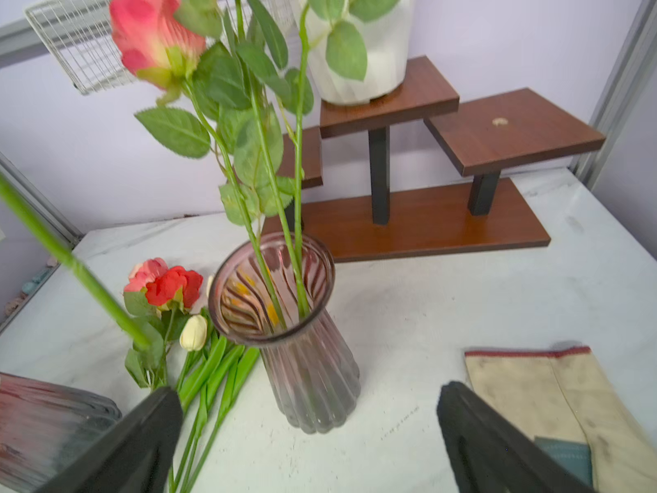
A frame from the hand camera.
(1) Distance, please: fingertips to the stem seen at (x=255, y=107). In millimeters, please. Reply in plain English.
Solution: Straight-line range from the fingertips to the stem seen at (x=255, y=107): 185mm.
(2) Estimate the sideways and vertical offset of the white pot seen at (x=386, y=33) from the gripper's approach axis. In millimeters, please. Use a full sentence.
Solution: It's 78mm to the right and 138mm up in the gripper's frame.
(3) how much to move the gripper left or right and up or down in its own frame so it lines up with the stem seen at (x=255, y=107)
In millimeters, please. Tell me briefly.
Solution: The gripper should go 40mm to the left and 79mm up.
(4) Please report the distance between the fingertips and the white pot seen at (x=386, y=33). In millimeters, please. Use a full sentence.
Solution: The Euclidean distance from the gripper fingertips to the white pot seen at (x=386, y=33) is 317mm.
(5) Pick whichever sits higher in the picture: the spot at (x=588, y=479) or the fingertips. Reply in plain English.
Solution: In the picture, the fingertips appear higher than the spot at (x=588, y=479).
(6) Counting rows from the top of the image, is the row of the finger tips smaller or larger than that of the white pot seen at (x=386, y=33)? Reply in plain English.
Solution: The row number is larger for the finger tips.
